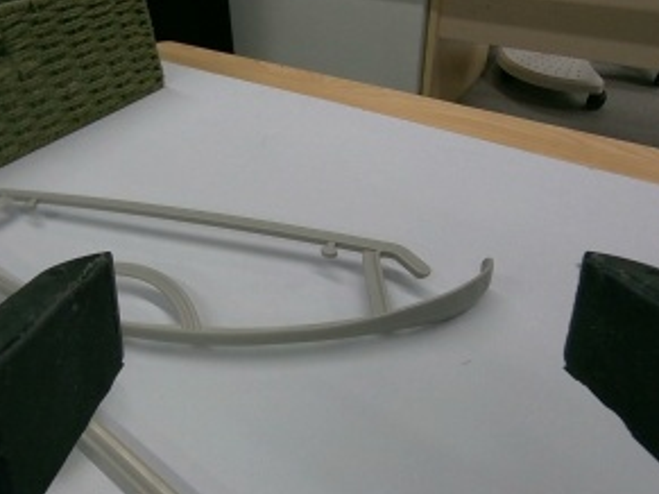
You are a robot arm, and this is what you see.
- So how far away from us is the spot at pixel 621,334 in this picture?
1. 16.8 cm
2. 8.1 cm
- 2
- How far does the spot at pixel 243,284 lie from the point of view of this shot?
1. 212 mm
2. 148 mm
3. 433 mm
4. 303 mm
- 4
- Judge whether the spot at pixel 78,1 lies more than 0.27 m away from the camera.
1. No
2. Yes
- 2
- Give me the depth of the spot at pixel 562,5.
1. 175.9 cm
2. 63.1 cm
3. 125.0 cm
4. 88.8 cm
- 3
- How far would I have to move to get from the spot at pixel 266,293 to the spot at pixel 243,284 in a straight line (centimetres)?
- 1.7 cm
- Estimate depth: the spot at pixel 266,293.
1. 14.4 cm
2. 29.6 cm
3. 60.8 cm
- 2
